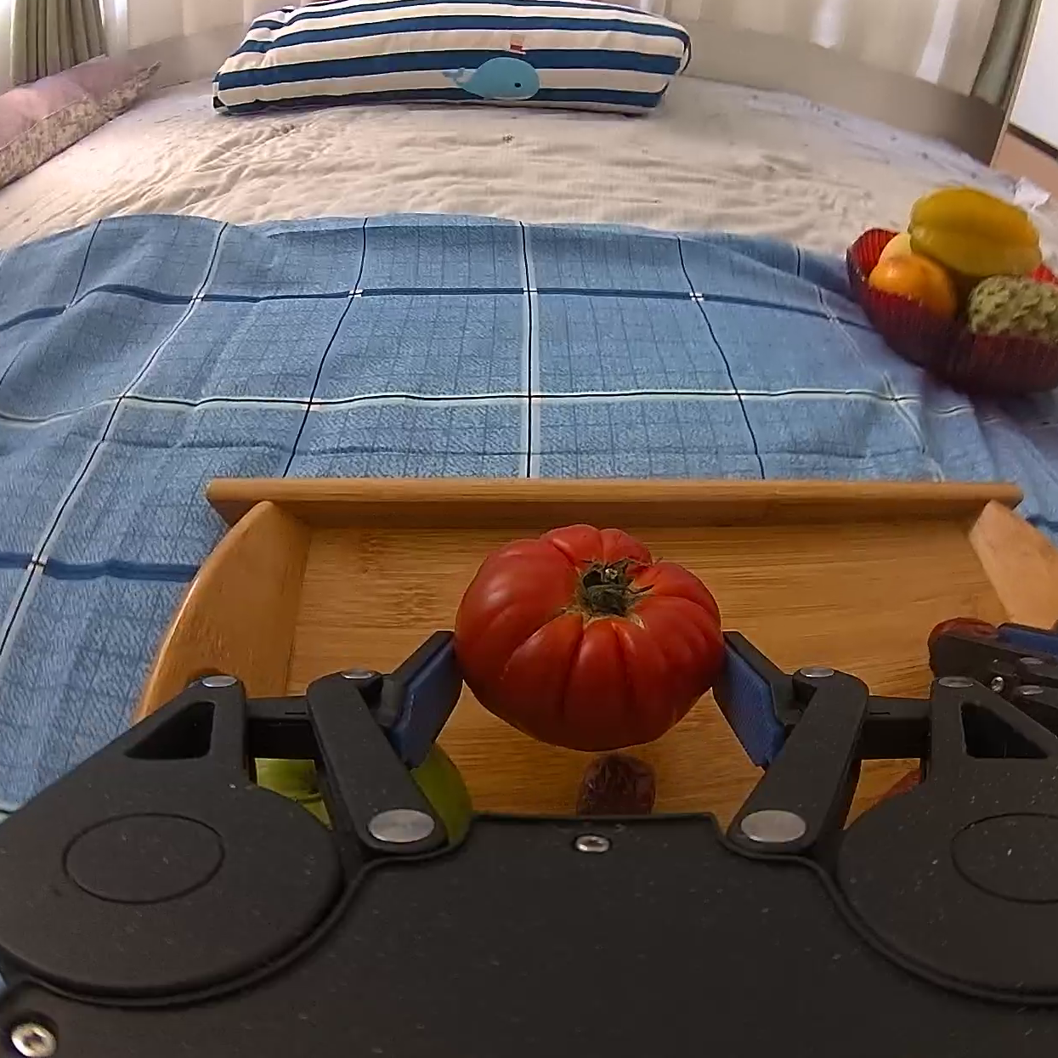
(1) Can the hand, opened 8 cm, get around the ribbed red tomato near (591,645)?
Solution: yes
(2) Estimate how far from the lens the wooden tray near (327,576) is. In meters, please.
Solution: Its depth is about 0.214 m.
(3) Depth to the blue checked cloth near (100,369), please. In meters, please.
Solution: Somewhere near 0.283 m.
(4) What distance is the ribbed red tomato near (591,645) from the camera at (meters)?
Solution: About 0.127 m from the camera.
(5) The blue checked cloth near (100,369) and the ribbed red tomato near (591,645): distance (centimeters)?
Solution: About 34.1 cm, straight-line.
